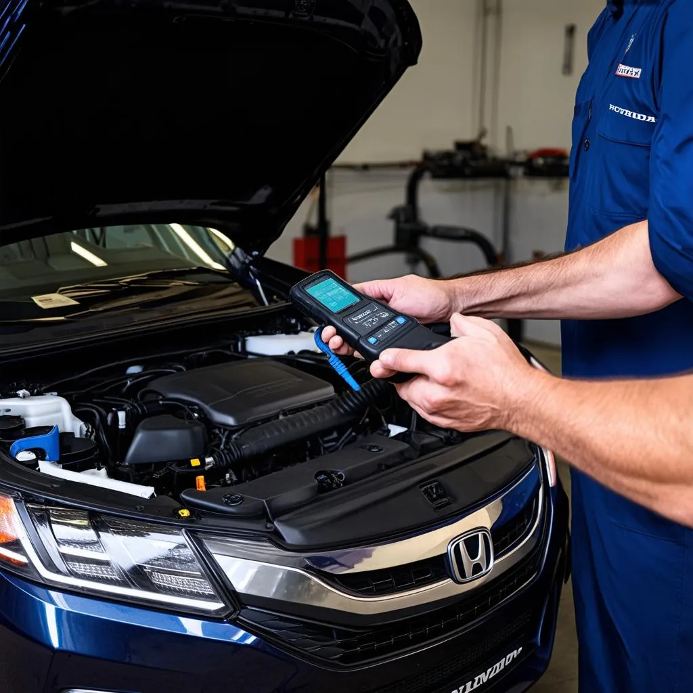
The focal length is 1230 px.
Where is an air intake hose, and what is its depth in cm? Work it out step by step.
Pixel: (302, 423)
Edge pixels: (214, 459), (388, 387)
Apparent size = √((388 − 214)² + (459 − 387)²) = 188 px
Actual size ≈ 42.7 cm
Distance = focal length × actual size / apparent size = 1230 × 42.7 / 188 = 279.4 cm
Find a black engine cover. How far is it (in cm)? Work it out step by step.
Pixel: (243, 390)
Edge pixels: (152, 388), (333, 390)
Apparent size = √((333 − 152)² + (390 − 388)²) = 181 px
Actual size ≈ 42.4 cm
Distance = focal length × actual size / apparent size = 1230 × 42.4 / 181 = 288.1 cm
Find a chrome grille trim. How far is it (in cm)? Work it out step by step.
Pixel: (318, 593)
Edge pixels: (232, 585), (540, 529)
Apparent size = √((540 − 232)² + (585 − 529)²) = 313 px
Actual size ≈ 60.0 cm
Distance = focal length × actual size / apparent size = 1230 × 60.0 / 313 = 235.8 cm
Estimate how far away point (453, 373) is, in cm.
206.0
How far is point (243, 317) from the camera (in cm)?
328.8
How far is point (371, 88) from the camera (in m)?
3.150
